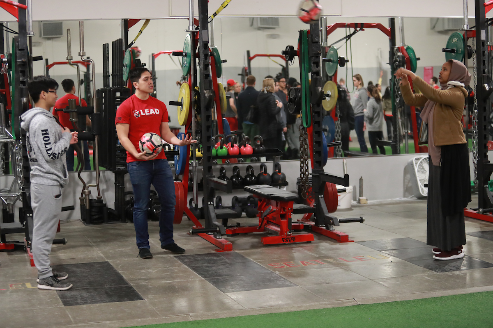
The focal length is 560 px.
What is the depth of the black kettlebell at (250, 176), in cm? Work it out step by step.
Opposite edges: (249, 165), (250, 185)
Actual span ≈ 24.9 cm
Span in pixels = √((250 - 249)² + (185 - 165)²) = 20 px
Depth = focal length × actual span / span in pixels = 560 × 24.9 / 20 = 697.2 cm
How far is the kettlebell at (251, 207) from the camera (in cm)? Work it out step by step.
Opposite edges: (250, 195), (252, 217)
Actual span ≈ 27.3 cm
Span in pixels = √((252 - 250)² + (217 - 195)²) = 22 px
Depth = focal length × actual span / span in pixels = 560 × 27.3 / 22 = 694.9 cm
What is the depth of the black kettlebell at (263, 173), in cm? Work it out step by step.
Opposite edges: (264, 162), (264, 184)
Actual span ≈ 26.4 cm
Span in pixels = 184 - 162 = 22 px
Depth = focal length × actual span / span in pixels = 560 × 26.4 / 22 = 672.0 cm
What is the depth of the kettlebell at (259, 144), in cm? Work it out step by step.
Opposite edges: (257, 135), (259, 153)
Actual span ≈ 22.6 cm
Span in pixels = √((259 - 257)² + (153 - 135)²) = 18 px
Depth = focal length × actual span / span in pixels = 560 × 22.6 / 18 = 703.1 cm
